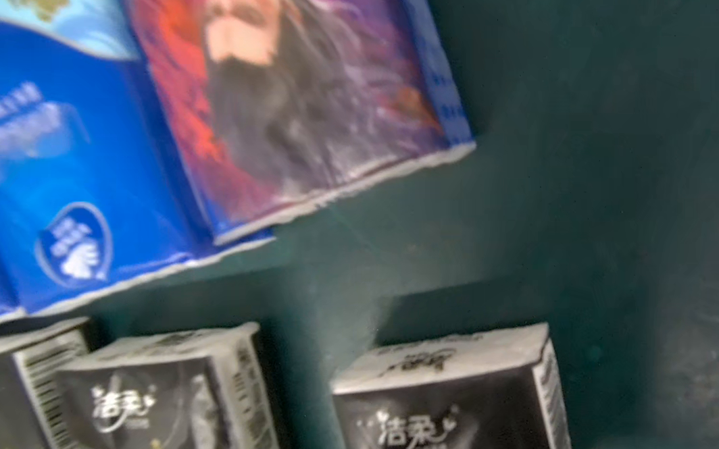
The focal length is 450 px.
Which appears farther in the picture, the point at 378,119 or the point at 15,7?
the point at 15,7

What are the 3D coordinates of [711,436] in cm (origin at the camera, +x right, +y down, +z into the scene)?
(8.1, 4.6, 8.7)

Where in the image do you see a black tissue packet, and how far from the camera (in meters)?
(446, 414), 0.085 meters

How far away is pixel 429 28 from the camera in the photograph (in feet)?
0.28

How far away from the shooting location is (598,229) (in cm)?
9.3

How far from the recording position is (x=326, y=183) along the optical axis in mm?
87

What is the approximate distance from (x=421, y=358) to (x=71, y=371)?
0.288 ft

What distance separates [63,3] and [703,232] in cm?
13.6

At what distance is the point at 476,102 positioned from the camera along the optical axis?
0.10 m

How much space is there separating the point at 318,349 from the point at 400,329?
2.4cm

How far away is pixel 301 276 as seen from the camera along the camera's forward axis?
12.5 cm

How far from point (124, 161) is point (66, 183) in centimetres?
1.4

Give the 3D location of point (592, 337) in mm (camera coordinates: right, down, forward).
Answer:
(54, 25, 96)

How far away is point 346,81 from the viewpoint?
8.4 centimetres

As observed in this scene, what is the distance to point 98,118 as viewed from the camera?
106mm

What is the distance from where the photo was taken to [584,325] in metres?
0.10

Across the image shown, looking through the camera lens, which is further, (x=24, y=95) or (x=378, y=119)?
(x=24, y=95)
